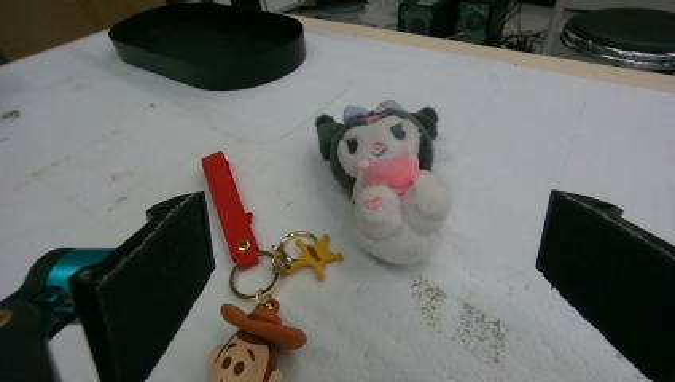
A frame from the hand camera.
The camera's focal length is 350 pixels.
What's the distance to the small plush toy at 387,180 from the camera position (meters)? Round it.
0.17 meters
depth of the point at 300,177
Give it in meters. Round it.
0.26 meters
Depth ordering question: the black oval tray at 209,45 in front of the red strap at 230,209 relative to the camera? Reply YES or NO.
NO
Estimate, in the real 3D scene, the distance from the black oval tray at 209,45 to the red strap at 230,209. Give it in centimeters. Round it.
34 centimeters
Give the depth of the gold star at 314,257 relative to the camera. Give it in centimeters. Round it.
20 centimeters
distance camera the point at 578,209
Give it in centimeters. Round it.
8 centimeters
